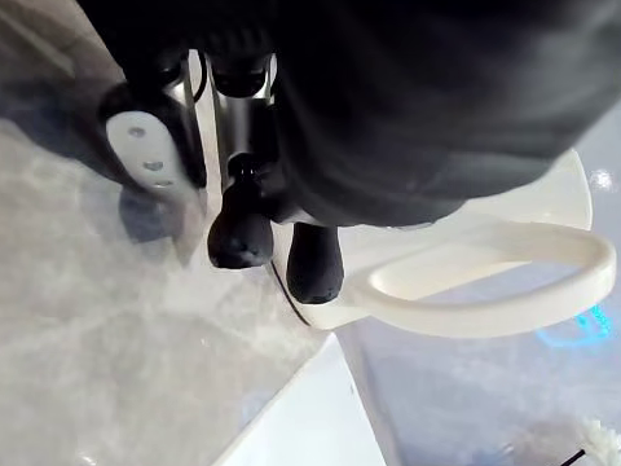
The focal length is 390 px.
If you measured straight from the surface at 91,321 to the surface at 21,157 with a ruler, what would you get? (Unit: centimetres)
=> About 4.3 cm apart.
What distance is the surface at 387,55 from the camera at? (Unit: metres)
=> Somewhere near 0.043 m.
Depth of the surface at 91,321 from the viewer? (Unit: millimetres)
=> Its depth is about 98 mm.
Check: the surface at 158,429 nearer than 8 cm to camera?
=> no
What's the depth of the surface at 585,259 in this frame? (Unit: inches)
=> The camera is 5.2 in from the surface at 585,259.
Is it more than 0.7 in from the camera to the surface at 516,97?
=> yes
